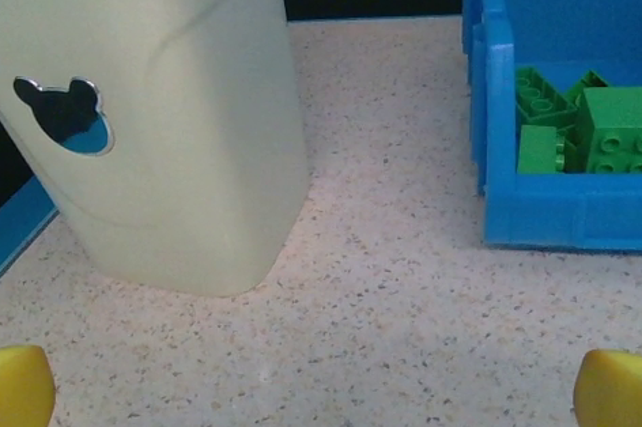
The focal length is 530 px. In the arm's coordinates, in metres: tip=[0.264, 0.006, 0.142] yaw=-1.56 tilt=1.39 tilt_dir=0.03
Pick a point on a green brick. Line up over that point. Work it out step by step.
Green brick: at (622, 124)
Spot straight below the gripper: below the picture
Offset right in the picture ≈ 0.145 m
Offset up in the picture ≈ 0.171 m
Picture right, in the arm's axes = (cos(yaw), sin(yaw)) = (cos(-1.56), sin(-1.56)) = (0.011, -1.000)
Picture up, in the arm's axes = (-sin(yaw), cos(yaw)) = (1.000, 0.011)
Move = offset right * picture right + offset up * picture up = 0.145 * (0.011, -1.000) + 0.171 * (1.000, 0.011) = (0.173, -0.143) m
Goal = tip + move = (0.264, 0.006) + (0.173, -0.143) = (0.437, -0.137) m
Distance to move = sqrt(0.173^2 + (-0.143)^2) = 0.224 m
Lined up to begin with (within 0.02 m)? 0.224 >= 0.02, so no
